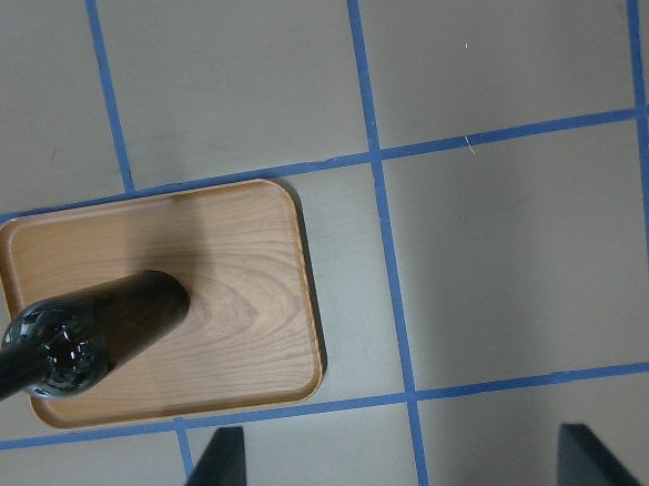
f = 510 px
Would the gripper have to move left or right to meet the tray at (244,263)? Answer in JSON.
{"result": "left"}
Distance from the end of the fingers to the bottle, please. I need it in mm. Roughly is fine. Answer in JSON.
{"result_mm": 279}
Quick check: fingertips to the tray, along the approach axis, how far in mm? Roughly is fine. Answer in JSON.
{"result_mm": 347}
